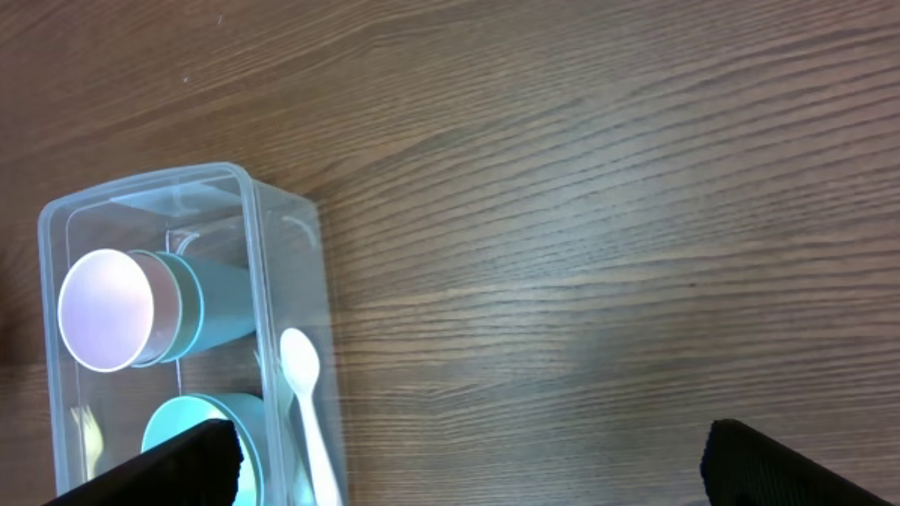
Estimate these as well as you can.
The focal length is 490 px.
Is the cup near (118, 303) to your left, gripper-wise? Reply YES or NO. YES
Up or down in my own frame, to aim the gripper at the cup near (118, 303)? down
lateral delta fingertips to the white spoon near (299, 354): 13.0 cm left
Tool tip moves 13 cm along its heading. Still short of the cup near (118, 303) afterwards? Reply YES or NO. YES
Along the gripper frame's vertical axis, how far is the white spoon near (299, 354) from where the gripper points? 14.7 cm down
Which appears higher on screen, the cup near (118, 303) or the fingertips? the cup near (118, 303)
